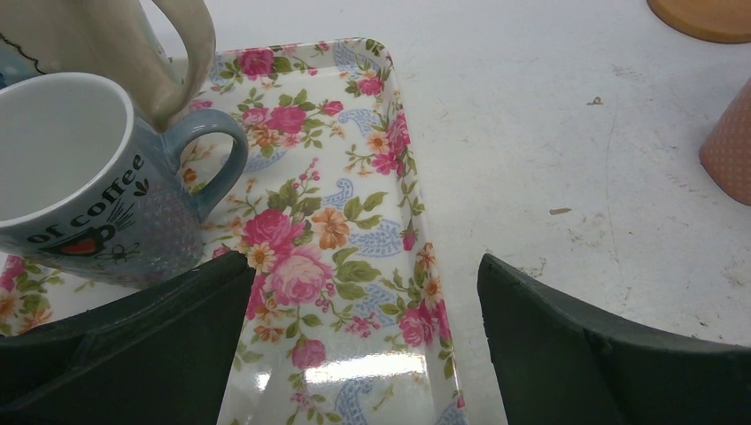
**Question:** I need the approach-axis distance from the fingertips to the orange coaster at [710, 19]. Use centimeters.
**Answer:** 21 cm

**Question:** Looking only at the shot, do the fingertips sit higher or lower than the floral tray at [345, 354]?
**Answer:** higher

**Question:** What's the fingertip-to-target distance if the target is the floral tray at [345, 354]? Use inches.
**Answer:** 2 in

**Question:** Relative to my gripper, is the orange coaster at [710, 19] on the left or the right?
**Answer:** right

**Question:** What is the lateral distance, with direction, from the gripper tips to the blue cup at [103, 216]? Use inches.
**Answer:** left 3 in

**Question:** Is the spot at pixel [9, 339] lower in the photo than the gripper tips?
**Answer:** yes

